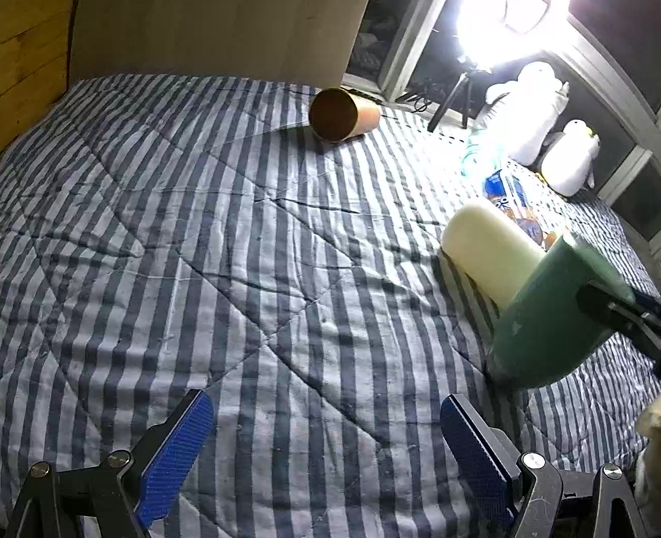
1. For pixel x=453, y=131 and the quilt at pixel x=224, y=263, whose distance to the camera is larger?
The farther one is pixel x=453, y=131.
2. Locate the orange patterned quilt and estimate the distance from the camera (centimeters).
This image doesn't seem to have an orange patterned quilt in it.
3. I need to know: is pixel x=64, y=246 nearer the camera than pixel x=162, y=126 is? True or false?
True
